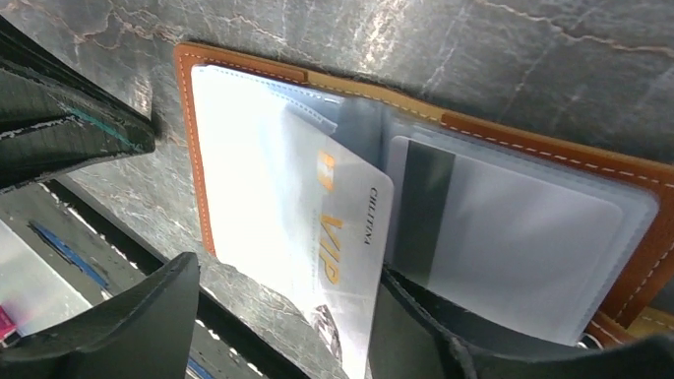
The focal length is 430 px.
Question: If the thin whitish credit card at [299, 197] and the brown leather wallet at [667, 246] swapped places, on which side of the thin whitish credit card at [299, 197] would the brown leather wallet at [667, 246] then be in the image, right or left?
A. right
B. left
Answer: B

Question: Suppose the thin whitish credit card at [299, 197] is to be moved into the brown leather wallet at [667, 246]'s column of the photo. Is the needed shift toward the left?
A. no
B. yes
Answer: A

